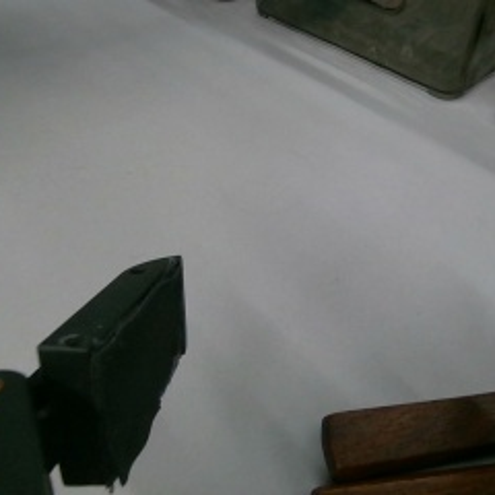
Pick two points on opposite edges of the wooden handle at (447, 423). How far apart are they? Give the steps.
Real span: about 1.4 cm
Endpoints: (444, 400), (452, 459)
Span in pixels = sqrt((452 - 444)^2 + (459 - 400)^2) = 60 px
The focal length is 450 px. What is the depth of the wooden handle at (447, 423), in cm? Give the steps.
Depth = focal length * real span / span in pixels = 450 * 1.4 / 60 = 10.5 cm
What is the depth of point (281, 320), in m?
0.144
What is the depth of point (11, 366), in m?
0.137
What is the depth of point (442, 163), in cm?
18.7
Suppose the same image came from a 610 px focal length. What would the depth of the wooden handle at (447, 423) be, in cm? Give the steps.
Depth = focal length * real span / span in pixels = 610 * 1.4 / 60 = 14.2 cm
